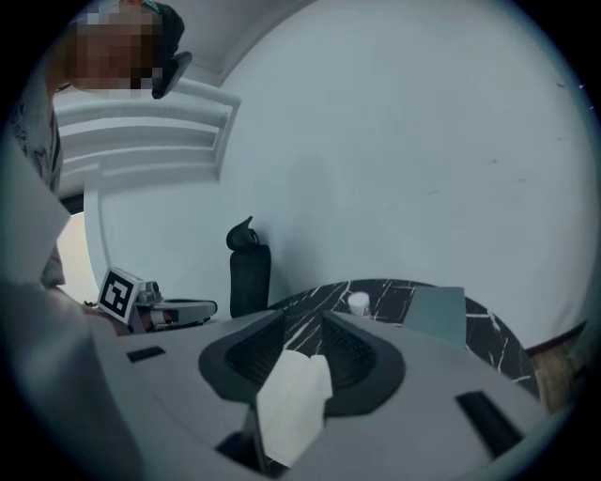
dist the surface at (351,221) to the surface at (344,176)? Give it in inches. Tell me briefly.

Estimated: 7.5 inches.

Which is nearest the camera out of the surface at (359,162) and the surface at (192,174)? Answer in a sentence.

It's the surface at (359,162).

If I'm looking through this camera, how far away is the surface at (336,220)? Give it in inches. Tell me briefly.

24.0 inches.

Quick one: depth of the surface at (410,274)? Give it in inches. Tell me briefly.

Depth: 18.6 inches.

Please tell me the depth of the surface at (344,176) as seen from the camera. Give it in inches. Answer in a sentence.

It's 21.4 inches away.

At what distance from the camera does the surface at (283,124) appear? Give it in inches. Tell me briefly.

24.4 inches.

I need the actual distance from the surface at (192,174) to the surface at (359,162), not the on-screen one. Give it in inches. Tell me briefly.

Straight line: 48.7 inches.

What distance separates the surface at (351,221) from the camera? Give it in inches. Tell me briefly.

Looks like 22.6 inches.

